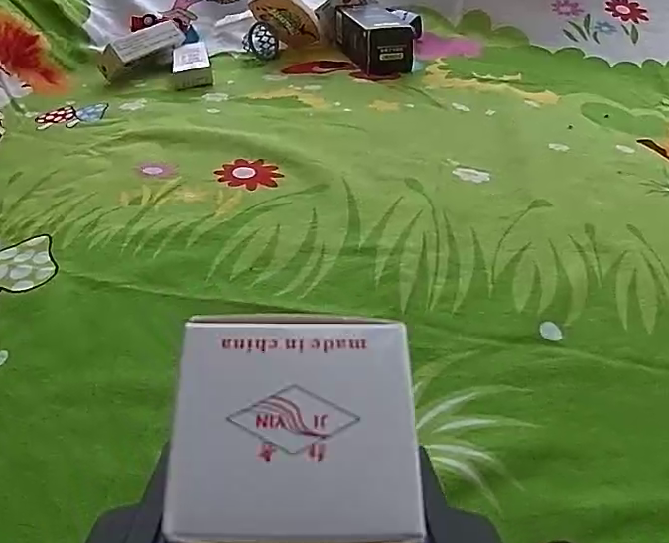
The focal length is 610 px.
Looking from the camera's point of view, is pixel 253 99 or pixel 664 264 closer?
pixel 664 264

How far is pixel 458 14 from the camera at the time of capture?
0.548 metres

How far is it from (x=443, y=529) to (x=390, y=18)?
450 millimetres

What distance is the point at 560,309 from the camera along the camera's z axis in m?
0.249

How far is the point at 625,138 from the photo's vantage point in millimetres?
382

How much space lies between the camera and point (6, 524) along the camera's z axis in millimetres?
173

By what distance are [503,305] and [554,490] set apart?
9.0cm

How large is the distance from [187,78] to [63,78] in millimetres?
132

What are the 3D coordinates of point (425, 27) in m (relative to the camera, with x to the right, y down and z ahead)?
(0.088, -0.231, 0.545)

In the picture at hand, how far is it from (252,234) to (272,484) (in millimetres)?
214

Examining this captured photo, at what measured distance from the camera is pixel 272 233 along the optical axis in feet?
0.971

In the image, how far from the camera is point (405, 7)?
56.1 cm

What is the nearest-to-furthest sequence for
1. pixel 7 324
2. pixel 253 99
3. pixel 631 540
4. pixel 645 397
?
pixel 631 540 → pixel 645 397 → pixel 7 324 → pixel 253 99

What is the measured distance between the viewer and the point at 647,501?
176 millimetres

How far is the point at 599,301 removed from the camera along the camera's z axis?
254 millimetres

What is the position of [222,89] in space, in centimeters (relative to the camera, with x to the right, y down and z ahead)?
(-8.4, -14.0, 45.2)

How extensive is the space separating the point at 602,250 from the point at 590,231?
0.049 ft

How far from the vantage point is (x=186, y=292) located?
264mm

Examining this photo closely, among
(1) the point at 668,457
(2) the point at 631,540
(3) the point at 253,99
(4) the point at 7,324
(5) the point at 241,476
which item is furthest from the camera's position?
(3) the point at 253,99

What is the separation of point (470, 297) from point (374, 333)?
0.521 feet

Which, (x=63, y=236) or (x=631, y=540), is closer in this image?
(x=631, y=540)

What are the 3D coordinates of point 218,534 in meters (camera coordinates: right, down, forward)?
(-0.017, 0.039, 0.084)

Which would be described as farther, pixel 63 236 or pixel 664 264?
pixel 63 236
